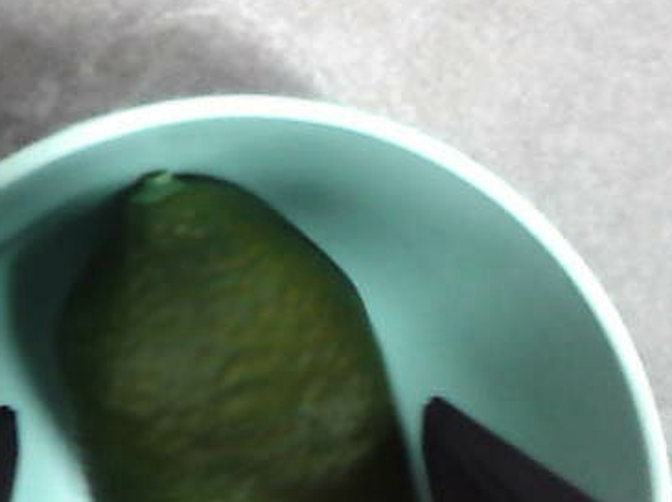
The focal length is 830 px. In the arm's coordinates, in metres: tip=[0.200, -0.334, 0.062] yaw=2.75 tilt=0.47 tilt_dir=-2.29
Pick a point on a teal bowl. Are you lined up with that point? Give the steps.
Teal bowl: pixel (514, 280)
Going straight down, the gripper lands at: (230, 426)
Offset right in the picture ≈ 0.042 m
Offset up in the picture ≈ 0.021 m
Picture right, in the arm's axes = (cos(yaw), sin(yaw)) = (cos(2.75), sin(2.75)) = (-0.924, 0.382)
Picture up, in the arm's axes = (-sin(yaw), cos(yaw)) = (-0.382, -0.924)
Move = offset right * picture right + offset up * picture up = 0.042 * (-0.924, 0.382) + 0.021 * (-0.382, -0.924) = (-0.047, -0.003) m
Goal = tip + move = (0.200, -0.334) + (-0.047, -0.003) = (0.153, -0.337) m
Distance to move = sqrt((-0.047)^2 + (-0.003)^2) = 0.047 m
Lined up (within 0.02 m)? 0.047 >= 0.02, so no
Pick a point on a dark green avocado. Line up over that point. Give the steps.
Dark green avocado: pixel (238, 407)
Going straight down, the gripper lands at: (230, 426)
Offset right in the picture ≈ -0.002 m
Offset up in the picture ≈ 0.004 m
Picture right, in the arm's axes = (cos(yaw), sin(yaw)) = (cos(2.75), sin(2.75)) = (-0.924, 0.382)
Picture up, in the arm's axes = (-sin(yaw), cos(yaw)) = (-0.382, -0.924)
Move = offset right * picture right + offset up * picture up = -0.002 * (-0.924, 0.382) + 0.004 * (-0.382, -0.924) = (0.000, -0.004) m
Goal = tip + move = (0.200, -0.334) + (0.000, -0.004) = (0.200, -0.338) m
Distance to move = sqrt(0.000^2 + (-0.004)^2) = 0.004 m
Lined up to begin with (within 0.02 m)? 0.004 < 0.02, so yes
